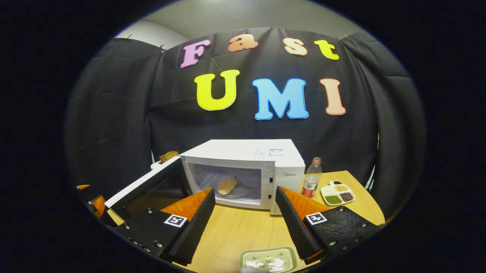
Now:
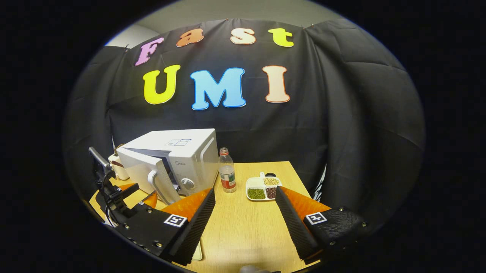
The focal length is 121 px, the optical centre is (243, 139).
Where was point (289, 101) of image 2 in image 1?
[345, 114]
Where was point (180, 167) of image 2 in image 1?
[287, 178]
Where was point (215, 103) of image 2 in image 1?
[279, 114]
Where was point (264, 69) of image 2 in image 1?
[321, 81]
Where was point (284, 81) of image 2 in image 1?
[339, 94]
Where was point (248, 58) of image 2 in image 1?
[305, 69]
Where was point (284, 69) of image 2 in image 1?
[338, 82]
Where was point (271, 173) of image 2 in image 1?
[337, 181]
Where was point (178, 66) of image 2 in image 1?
[237, 72]
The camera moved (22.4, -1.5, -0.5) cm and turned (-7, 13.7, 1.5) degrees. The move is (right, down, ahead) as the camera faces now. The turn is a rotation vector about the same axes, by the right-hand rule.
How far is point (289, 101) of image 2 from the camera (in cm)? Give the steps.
Same point in image 1: (345, 114)
Lens distortion: too large to triangulate
Depth ≈ 70.7 cm
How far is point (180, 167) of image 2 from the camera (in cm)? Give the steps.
Same point in image 1: (287, 178)
Lens distortion: too large to triangulate
Depth ≈ 30.9 cm
